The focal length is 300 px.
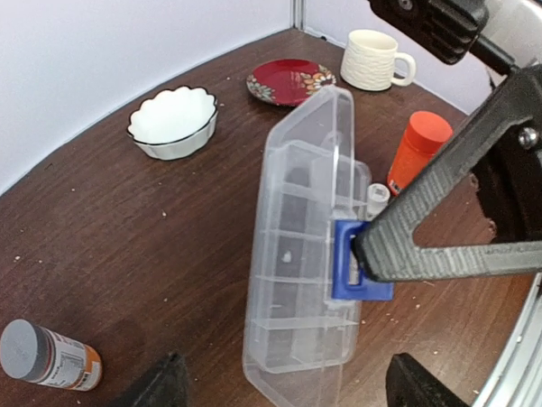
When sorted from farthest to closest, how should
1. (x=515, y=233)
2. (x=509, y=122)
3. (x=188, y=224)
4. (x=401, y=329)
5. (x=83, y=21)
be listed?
(x=83, y=21)
(x=188, y=224)
(x=401, y=329)
(x=515, y=233)
(x=509, y=122)

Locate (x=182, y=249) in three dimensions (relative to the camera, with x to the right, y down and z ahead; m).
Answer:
(-0.103, 0.053, 0.341)

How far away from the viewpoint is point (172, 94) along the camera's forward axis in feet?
1.50

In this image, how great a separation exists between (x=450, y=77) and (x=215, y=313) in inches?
23.15

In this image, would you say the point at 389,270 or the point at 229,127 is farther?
the point at 229,127

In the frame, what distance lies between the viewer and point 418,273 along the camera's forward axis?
0.251 ft

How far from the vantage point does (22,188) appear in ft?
1.38

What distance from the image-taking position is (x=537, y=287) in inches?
10.92

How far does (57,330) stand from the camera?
282 millimetres

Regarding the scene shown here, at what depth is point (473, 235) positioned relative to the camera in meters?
0.33

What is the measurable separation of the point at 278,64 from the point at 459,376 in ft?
1.86

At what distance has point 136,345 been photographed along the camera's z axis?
0.28 meters

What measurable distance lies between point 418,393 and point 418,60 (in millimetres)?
651

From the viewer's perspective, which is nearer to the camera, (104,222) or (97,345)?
(97,345)

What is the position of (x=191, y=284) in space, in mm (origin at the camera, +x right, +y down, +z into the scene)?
(-87, 88, 316)

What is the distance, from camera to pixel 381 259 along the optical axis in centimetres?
8.1

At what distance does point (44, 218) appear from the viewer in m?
0.38

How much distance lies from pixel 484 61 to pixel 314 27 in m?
0.75

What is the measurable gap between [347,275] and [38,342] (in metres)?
0.24

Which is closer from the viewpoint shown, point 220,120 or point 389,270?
point 389,270

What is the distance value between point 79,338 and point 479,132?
1.279 feet

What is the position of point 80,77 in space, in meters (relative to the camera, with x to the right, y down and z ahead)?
(-0.348, -0.232, 0.449)

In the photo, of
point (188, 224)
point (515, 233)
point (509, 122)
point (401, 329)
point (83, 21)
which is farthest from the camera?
point (83, 21)
